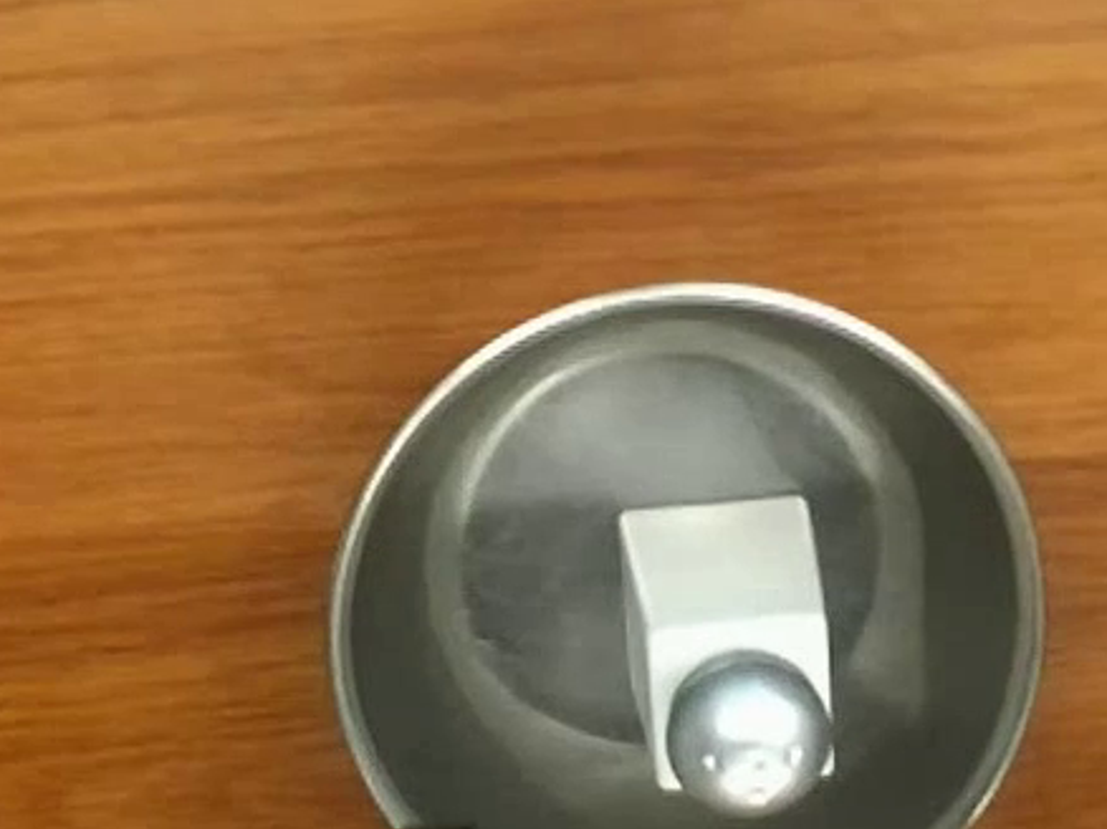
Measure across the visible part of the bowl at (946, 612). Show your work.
Real span ≈ 11.8 cm
Edge pixels: (329, 621), (1042, 621)
Span in pixels = 1042 - 329 = 713 px
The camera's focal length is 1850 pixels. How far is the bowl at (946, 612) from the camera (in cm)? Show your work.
Depth = focal length * real span / span in pixels = 1850 * 11.8 / 713 = 30.6 cm
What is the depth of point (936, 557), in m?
0.34
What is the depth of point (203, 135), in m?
0.32
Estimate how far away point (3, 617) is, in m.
0.35
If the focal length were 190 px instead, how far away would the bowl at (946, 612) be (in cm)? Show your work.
Depth = focal length * real span / span in pixels = 190 * 11.8 / 713 = 3.1 cm
